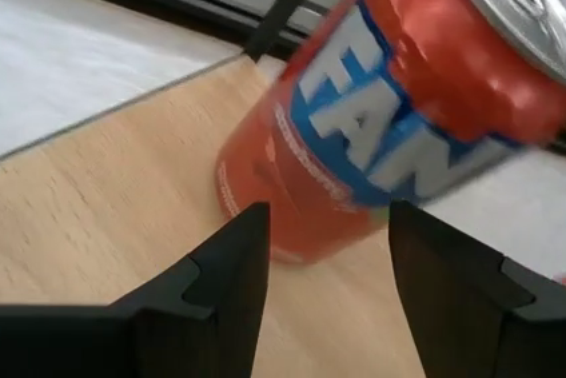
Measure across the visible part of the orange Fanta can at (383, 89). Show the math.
True size: about 5.7 cm
Endpoints: (318, 27), (474, 175)
Apparent size = sqrt((474 - 318)^2 + (175 - 27)^2) = 215 px
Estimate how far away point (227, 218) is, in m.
0.17
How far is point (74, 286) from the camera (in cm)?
12.8
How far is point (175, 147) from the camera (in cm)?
17.1
